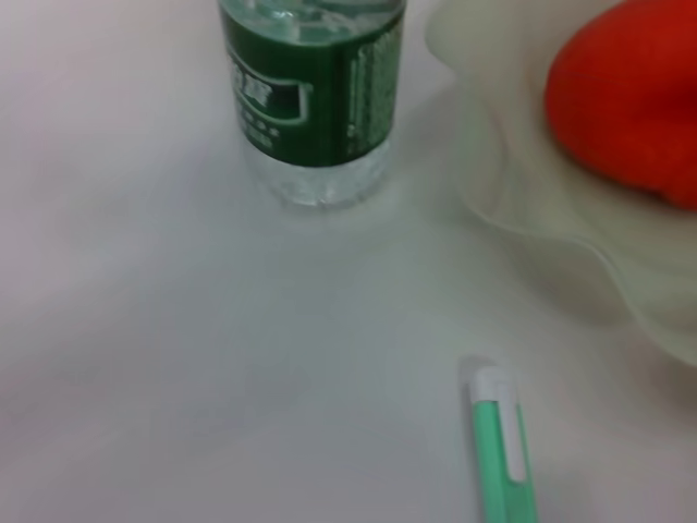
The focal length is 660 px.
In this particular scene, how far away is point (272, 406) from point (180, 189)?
9.8 cm

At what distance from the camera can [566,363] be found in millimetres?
228

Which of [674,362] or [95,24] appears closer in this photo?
[674,362]

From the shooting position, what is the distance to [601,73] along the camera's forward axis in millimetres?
236

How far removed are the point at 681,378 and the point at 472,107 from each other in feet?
0.404

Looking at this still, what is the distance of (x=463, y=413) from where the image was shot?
217mm

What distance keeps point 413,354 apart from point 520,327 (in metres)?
0.040

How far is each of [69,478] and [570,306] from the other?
17.6 centimetres

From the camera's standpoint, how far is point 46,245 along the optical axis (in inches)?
9.67

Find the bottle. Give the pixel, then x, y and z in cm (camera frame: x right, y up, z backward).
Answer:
(316,99), at (-1.2, 5.1, -20.8)

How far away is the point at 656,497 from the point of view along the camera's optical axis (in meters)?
0.205

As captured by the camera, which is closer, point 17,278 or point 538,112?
point 17,278

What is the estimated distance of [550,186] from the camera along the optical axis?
10.47 inches

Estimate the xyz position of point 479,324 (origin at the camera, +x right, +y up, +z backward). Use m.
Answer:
(0.044, -0.022, -0.235)

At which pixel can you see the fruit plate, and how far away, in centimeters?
(513, 197), 26.3 centimeters

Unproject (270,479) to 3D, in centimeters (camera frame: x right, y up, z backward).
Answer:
(-2.6, -6.7, -20.4)

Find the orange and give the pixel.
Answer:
(632,99)

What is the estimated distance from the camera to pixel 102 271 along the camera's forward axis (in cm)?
24.0

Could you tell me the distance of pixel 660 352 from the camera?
0.232 metres

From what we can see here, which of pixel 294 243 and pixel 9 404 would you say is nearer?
pixel 9 404
